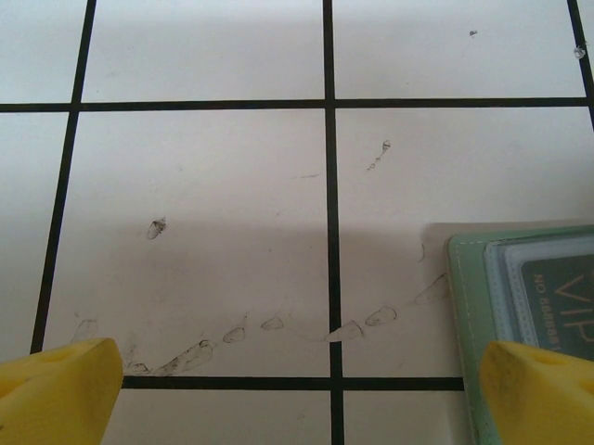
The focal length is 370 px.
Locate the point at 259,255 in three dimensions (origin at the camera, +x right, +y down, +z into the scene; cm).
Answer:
(-1.2, 1.1, 12.7)

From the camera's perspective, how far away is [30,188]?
0.14m

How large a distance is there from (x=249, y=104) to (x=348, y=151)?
0.04m

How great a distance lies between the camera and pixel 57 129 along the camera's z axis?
0.461ft

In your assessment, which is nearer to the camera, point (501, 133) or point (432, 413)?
point (432, 413)

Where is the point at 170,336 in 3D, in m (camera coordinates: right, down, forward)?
(-0.042, 0.037, 0.122)

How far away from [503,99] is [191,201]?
0.405 feet

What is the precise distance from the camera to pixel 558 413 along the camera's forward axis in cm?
6.8

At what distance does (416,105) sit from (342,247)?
0.06m

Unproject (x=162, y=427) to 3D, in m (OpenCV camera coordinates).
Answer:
(-0.042, 0.064, 0.115)

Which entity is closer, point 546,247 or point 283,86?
point 546,247

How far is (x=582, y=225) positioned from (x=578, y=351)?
0.141ft

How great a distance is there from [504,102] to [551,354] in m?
0.10

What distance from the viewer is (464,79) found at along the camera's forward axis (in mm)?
141

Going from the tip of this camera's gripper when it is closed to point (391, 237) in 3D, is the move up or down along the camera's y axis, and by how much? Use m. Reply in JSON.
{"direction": "up", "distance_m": 0.030}

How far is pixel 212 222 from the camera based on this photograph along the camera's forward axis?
0.13 m

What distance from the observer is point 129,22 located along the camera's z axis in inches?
5.95

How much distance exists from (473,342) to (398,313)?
0.03m

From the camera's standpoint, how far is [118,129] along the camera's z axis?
0.14 m

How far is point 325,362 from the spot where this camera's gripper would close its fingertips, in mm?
28

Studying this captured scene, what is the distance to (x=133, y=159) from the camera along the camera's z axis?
0.14 m

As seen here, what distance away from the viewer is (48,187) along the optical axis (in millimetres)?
135

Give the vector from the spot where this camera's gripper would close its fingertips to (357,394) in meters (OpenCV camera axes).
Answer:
(0.018, 0.020, 0.022)

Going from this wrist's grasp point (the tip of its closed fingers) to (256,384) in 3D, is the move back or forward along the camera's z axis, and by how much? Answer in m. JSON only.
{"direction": "forward", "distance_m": 0.024}
